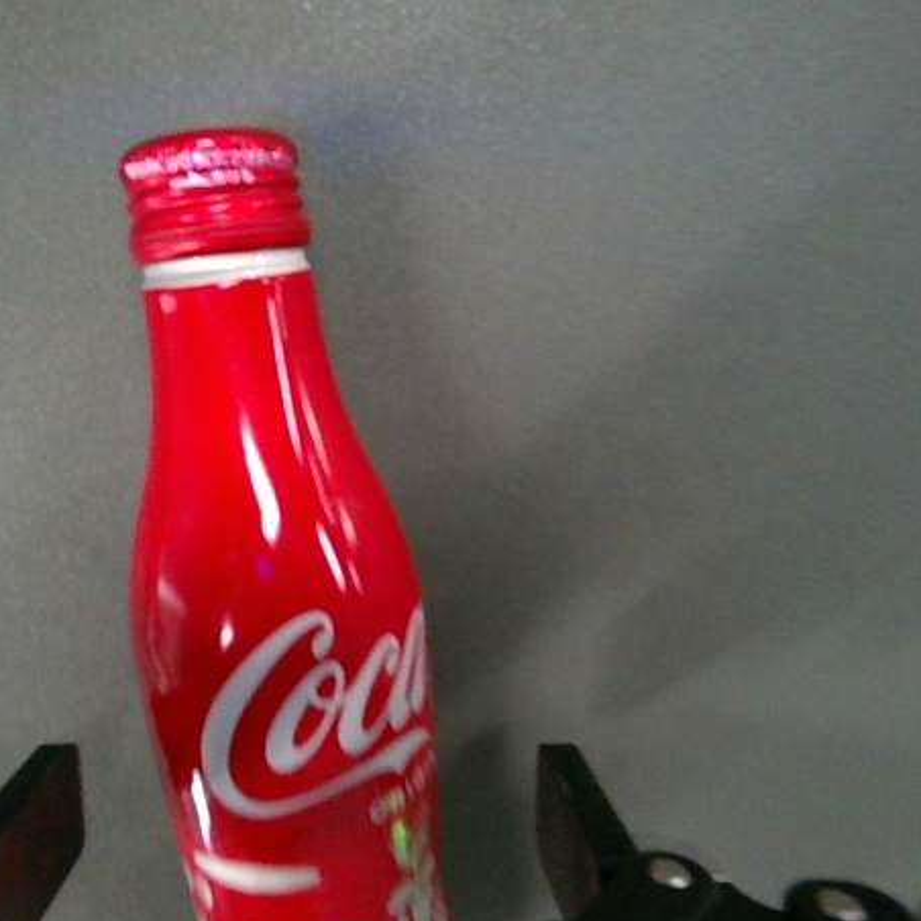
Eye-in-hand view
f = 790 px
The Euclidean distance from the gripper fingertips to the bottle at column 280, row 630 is 5.0 cm.
